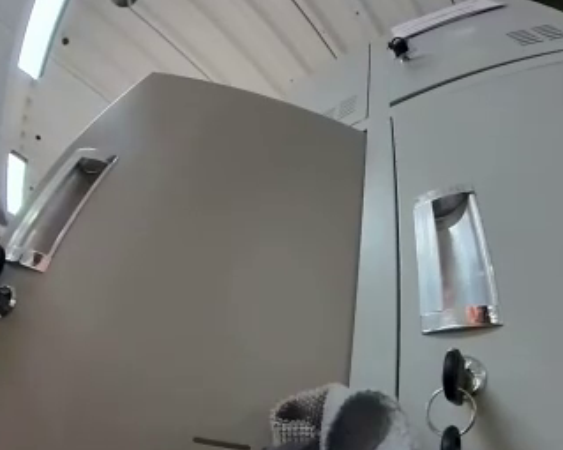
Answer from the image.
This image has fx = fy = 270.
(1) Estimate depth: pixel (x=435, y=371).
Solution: Pixel (x=435, y=371) sits 98 mm from the camera.
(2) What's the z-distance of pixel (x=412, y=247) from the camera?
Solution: The photo places pixel (x=412, y=247) at a depth of 157 mm.
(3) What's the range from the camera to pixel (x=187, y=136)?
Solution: The camera is separated from pixel (x=187, y=136) by 239 mm.
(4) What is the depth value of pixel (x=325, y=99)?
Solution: The photo places pixel (x=325, y=99) at a depth of 484 mm.
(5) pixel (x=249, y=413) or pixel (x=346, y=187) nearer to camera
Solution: Between pixel (x=249, y=413) and pixel (x=346, y=187), the lens is nearest to pixel (x=249, y=413).
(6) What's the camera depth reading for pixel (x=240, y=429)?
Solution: Along the camera's viewing axis, pixel (x=240, y=429) is 107 mm out.
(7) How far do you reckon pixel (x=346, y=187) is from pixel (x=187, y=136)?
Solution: Pixel (x=187, y=136) lies at a distance from pixel (x=346, y=187) of about 143 mm.
